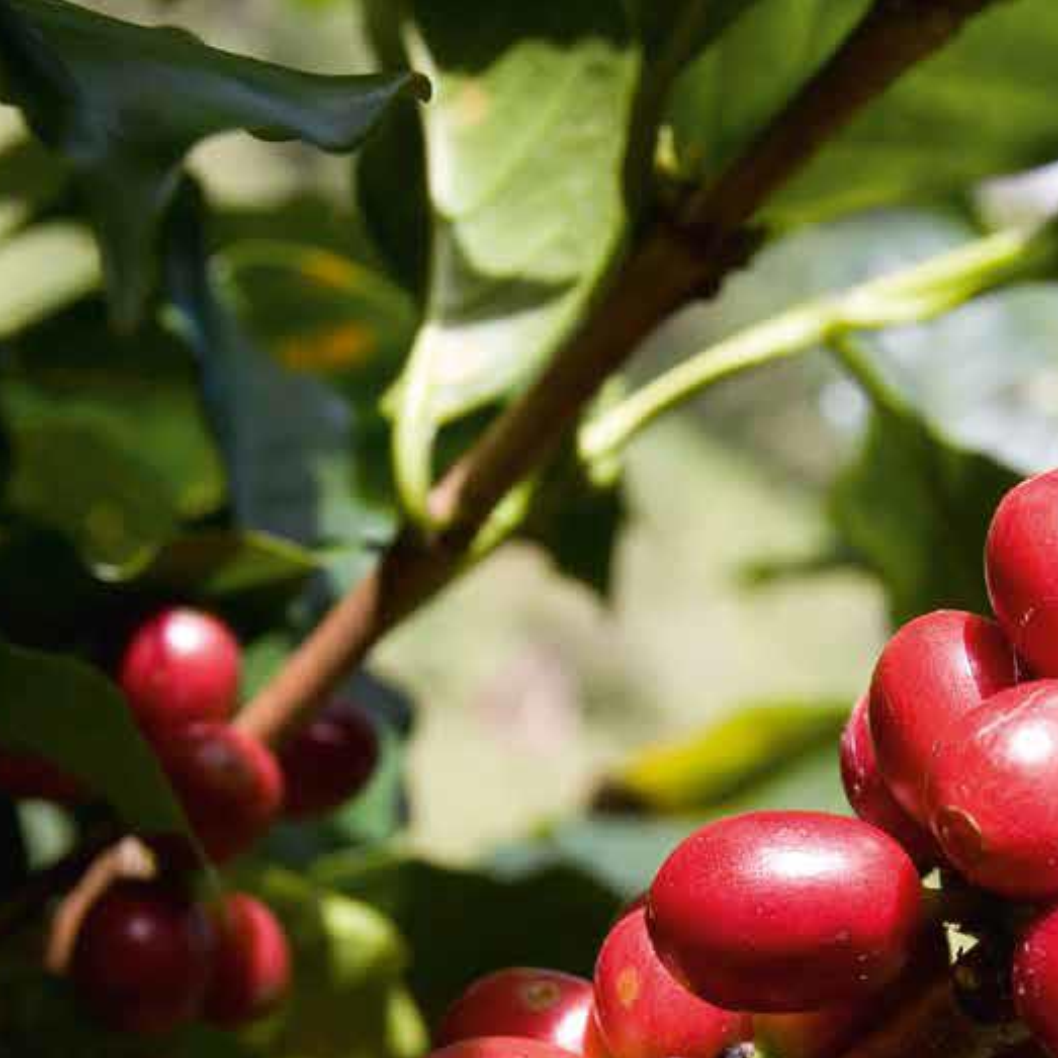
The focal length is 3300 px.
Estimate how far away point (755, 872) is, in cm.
20.3
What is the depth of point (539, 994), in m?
0.23
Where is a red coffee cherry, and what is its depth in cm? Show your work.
Pixel: (785, 909)
Endpoints: (648, 915), (923, 905)
Span in pixels = sqrt((923 - 648)^2 + (915 - 905)^2) = 275 px
Physical span: about 1.7 cm
Distance = focal length * physical span / span in pixels = 3300 * 1.7 / 275 = 20.4 cm
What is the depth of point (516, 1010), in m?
0.23
